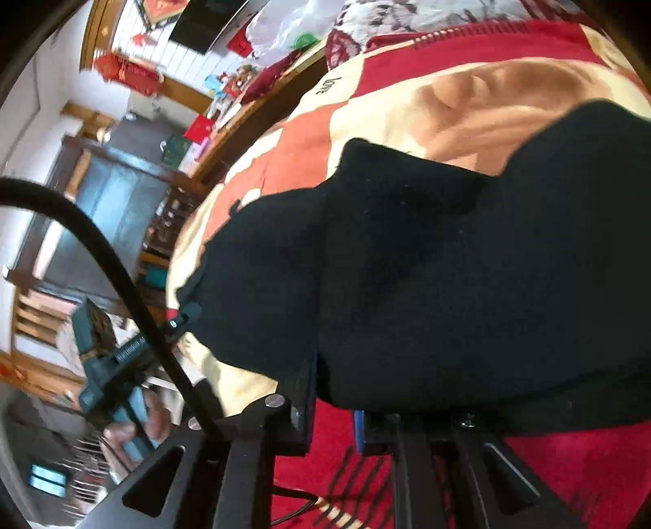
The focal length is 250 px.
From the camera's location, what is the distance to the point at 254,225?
193 mm

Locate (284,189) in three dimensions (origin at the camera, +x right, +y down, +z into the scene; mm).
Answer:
(-40, -93, 221)

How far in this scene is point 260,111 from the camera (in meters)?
0.654

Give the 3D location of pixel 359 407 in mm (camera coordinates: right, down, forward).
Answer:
(11, 39, 76)

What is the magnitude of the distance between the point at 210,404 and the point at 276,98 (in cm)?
79.6

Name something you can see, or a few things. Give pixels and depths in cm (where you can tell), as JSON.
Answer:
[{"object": "black cable", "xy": [102, 265]}, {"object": "pants", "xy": [448, 265], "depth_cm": 8.2}]

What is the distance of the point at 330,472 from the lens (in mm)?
117

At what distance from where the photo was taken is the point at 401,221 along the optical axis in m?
0.095

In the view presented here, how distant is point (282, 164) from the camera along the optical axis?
233mm

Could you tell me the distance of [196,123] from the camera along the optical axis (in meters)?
1.228

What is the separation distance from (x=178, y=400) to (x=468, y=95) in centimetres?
217.6

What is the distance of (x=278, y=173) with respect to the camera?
235mm

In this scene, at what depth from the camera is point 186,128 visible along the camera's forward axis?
86.10 inches

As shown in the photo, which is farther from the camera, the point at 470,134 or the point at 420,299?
the point at 470,134

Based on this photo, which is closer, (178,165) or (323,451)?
(323,451)

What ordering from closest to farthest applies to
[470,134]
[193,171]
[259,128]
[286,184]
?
[470,134], [286,184], [259,128], [193,171]

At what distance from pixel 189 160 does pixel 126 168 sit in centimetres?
114.6

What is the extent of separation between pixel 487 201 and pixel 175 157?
70.06 inches
